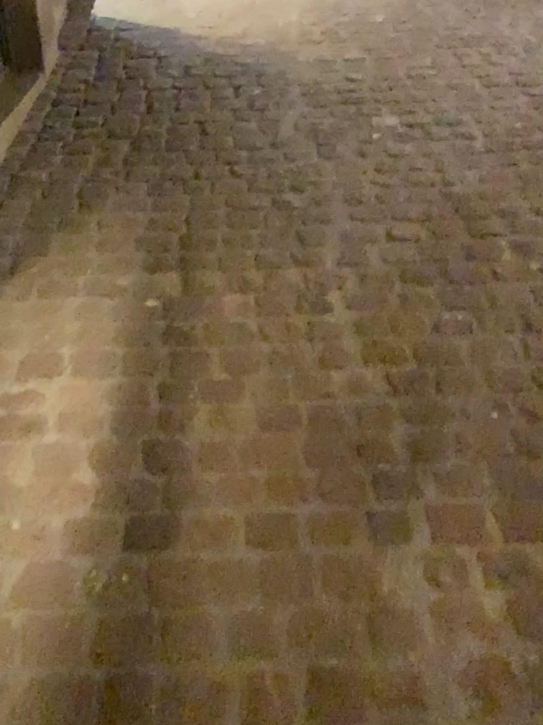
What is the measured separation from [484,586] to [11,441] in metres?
0.91

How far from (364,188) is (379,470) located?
3.96 feet

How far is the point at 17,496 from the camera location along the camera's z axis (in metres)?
1.90

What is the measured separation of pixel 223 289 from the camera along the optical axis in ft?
8.18

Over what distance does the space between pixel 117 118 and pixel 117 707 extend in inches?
89.4

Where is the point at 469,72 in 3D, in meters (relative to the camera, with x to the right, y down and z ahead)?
(0.71, -1.03, 3.73)

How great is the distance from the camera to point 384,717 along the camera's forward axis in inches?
59.9

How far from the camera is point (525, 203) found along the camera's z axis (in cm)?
285

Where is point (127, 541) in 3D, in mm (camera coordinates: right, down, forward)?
(-241, 298, 1811)

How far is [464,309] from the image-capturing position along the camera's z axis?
7.89ft

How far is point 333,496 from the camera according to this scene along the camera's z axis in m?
1.90

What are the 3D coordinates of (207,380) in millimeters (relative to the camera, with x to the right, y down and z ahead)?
(-130, 36, 2197)

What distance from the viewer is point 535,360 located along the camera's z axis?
88.0 inches

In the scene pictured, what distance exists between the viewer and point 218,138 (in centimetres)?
326

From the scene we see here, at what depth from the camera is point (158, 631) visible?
1.65m
